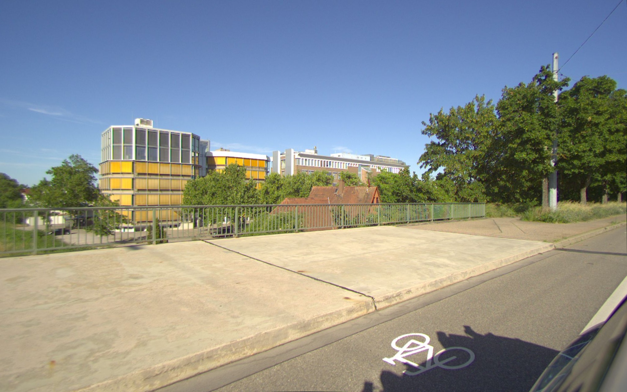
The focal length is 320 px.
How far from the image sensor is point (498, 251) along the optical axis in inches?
322

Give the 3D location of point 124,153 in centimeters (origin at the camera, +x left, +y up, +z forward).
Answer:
(4067, 830, 7151)

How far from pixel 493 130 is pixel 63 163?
8986 centimetres

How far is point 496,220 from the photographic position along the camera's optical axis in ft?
58.9

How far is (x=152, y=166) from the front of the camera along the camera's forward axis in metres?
73.6

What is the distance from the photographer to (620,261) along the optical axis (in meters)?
7.69

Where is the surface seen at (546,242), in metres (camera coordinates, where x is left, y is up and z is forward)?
(-7.12, -1.47, 9.75)

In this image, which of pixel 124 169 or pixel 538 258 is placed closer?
pixel 538 258

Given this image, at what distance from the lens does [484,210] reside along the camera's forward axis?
70.3ft

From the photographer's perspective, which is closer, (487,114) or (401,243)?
(401,243)

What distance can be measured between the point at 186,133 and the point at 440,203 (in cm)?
7237

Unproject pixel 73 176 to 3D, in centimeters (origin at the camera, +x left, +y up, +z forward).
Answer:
(5551, 357, 7619)

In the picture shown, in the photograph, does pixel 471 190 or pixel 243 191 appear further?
pixel 243 191

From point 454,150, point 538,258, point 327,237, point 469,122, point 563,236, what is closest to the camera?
point 538,258

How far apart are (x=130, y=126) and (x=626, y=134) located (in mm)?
79363

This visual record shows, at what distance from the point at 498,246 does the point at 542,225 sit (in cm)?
923

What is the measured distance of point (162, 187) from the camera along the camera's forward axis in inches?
2952

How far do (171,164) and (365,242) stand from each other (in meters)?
75.9

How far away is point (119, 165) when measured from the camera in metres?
71.0

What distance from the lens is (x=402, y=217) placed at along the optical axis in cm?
1528

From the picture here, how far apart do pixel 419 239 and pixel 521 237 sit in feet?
12.4

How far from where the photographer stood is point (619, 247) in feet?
33.4

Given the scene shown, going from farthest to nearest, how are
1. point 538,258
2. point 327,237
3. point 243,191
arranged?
point 243,191 → point 327,237 → point 538,258
